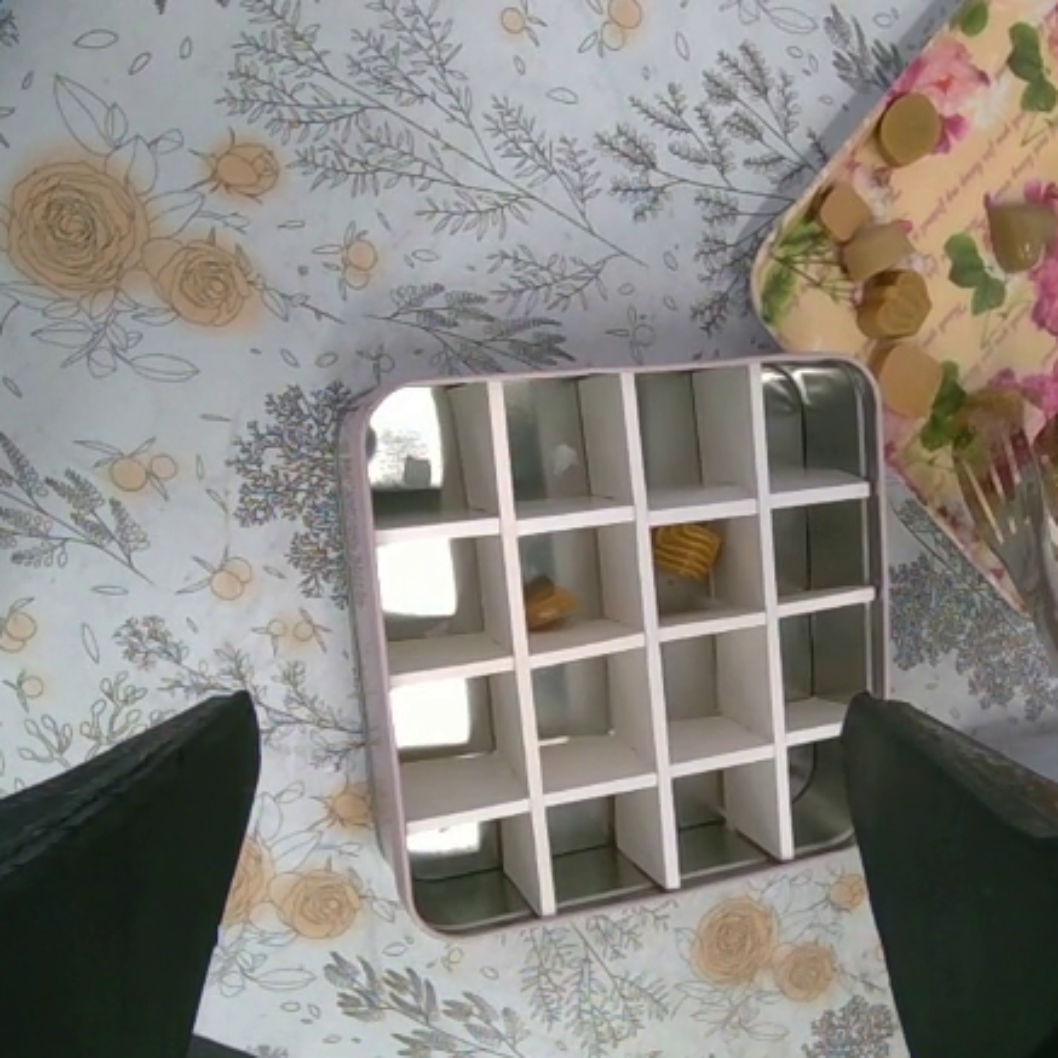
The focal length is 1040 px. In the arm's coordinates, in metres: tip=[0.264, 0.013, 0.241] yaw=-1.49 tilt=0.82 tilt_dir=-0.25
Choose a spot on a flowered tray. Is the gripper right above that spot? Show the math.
Flowered tray: at (1042, 71)
Where the gripper would land: (360, 587)
Error right in the picture ~ 0.286 m
Error up in the picture ~ 0.202 m
Picture right, in the arm's axes = (cos(yaw), sin(yaw)) = (cos(-1.49), sin(-1.49)) = (0.081, -0.997)
Picture up, in the arm's axes = (-sin(yaw), cos(yaw)) = (0.997, 0.081)
Move = error right * picture right + error up * picture up = 0.286 * (0.081, -0.997) + 0.202 * (0.997, 0.081) = (0.225, -0.269) m
New position = tip + move = (0.264, 0.013) + (0.225, -0.269) = (0.489, -0.256) m
Distance to move = sqrt(0.225**2 + (-0.269)**2) = 0.351 m
Lined up (within 0.02 m)? 0.351 >= 0.02, so no
